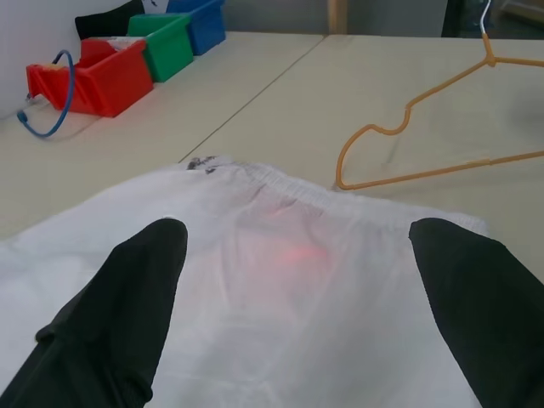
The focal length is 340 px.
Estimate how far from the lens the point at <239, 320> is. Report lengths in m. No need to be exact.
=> Seen from the camera, the point at <239, 320> lies at a depth of 0.23 meters.
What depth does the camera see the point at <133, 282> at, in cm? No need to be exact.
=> The camera is separated from the point at <133, 282> by 7 centimeters.
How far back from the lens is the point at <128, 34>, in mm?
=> From the viewpoint of this photo, the point at <128, 34> is 657 millimeters away.
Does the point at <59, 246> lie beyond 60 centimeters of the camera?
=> No
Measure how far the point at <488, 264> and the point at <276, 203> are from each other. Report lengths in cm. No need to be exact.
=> Between the point at <488, 264> and the point at <276, 203>, the distance is 23 centimeters.
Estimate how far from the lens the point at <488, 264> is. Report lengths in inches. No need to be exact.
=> Looking through the camera, the point at <488, 264> is about 3 inches away.
